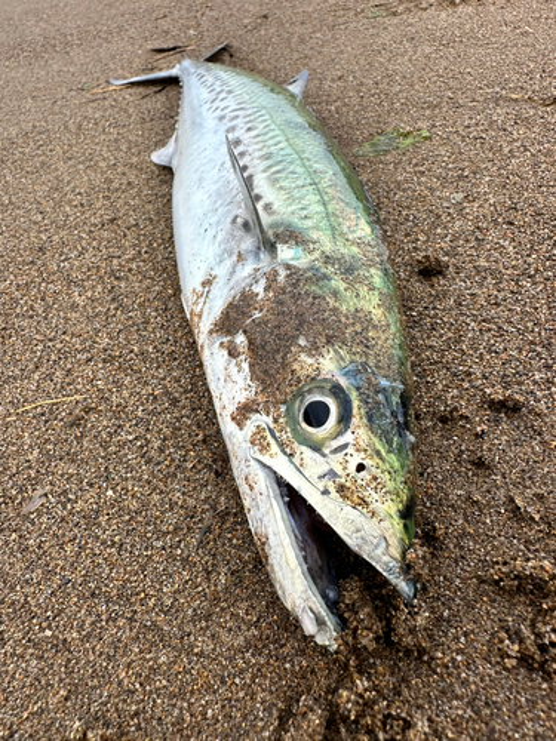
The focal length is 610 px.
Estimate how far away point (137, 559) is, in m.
0.19
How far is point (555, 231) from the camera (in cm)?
25.9
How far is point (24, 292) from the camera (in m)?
0.27
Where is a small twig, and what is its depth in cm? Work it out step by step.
Position in the image: (46, 403)
Edge pixels: (6, 420), (86, 394)
Size in pixels = √((86 - 6)² + (420 - 394)²) = 84 px
Physical size ≈ 3.2 cm
Distance = focal length × physical size / size in pixels = 610 × 3.2 / 84 = 23.2 cm
